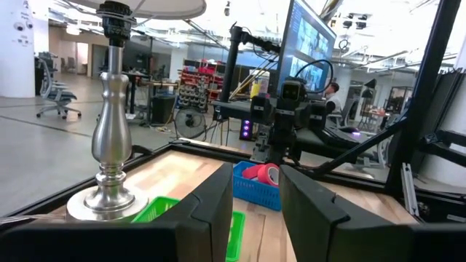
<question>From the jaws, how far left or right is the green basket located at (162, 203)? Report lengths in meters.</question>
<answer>0.126 meters to the left</answer>
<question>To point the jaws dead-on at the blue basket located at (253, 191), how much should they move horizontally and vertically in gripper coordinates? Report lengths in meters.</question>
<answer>0.027 meters to the right / 0.234 meters down</answer>
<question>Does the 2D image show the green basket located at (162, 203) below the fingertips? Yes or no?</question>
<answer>yes</answer>
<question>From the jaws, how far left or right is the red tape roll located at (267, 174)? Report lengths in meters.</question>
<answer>0.059 meters to the right</answer>
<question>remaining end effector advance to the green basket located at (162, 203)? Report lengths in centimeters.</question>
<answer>21.5 centimeters</answer>
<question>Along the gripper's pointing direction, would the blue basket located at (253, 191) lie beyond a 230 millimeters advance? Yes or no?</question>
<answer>yes</answer>
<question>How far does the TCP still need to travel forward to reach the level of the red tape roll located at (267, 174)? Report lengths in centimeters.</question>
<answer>35.7 centimeters</answer>
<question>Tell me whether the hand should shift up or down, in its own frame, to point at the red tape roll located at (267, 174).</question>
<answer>down</answer>
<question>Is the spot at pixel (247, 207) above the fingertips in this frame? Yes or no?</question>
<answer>no</answer>
